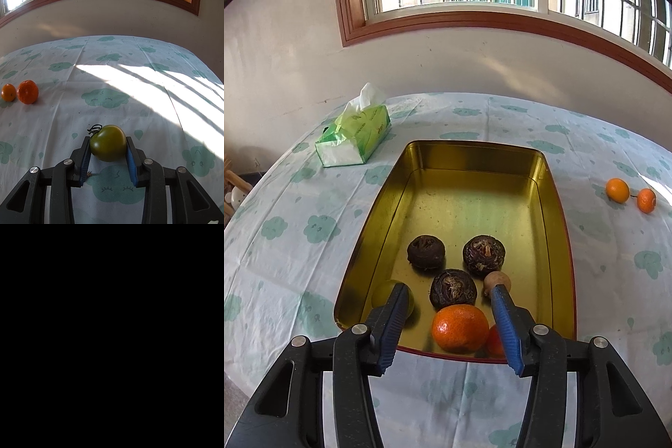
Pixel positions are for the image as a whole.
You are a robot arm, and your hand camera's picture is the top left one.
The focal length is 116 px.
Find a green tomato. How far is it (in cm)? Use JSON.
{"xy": [108, 142], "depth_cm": 9.6}
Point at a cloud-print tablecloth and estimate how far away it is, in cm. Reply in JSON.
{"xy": [127, 88], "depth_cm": 18.8}
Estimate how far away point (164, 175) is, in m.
0.064
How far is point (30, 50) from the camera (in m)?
0.358
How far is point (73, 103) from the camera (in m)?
0.167
